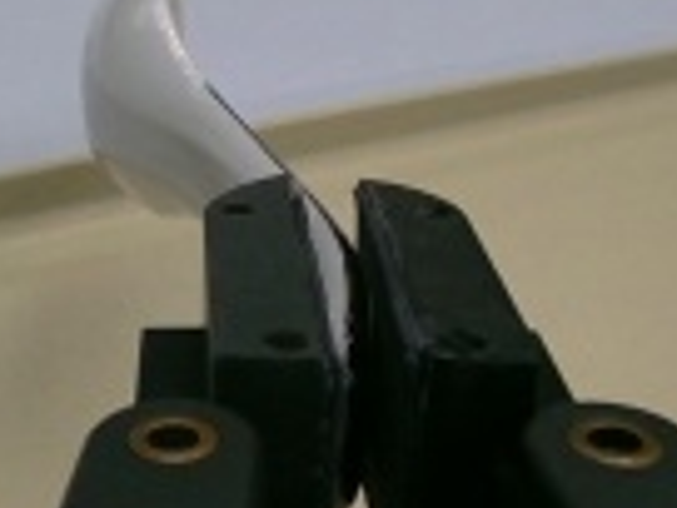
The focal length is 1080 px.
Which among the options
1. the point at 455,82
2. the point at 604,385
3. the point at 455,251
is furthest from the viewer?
the point at 455,82

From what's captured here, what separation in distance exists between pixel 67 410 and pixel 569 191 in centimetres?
14.7

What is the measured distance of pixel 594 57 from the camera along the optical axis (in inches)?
13.43

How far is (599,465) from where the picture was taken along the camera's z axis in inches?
2.87

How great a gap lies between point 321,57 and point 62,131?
8.3 cm

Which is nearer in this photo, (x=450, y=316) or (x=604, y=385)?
(x=450, y=316)

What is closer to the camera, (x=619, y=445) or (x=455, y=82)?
(x=619, y=445)

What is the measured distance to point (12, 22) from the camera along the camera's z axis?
26.8 cm

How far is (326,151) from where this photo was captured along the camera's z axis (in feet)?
0.847

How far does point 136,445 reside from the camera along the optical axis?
0.232ft

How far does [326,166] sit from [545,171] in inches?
2.45

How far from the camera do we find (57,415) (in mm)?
189

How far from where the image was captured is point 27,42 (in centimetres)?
26.5

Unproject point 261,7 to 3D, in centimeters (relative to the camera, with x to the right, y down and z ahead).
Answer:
(-2.3, -7.0, 30.6)

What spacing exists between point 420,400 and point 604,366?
17.1 centimetres

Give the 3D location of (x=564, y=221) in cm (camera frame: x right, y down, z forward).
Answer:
(5.5, -0.8, 27.3)

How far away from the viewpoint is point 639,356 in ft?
0.816
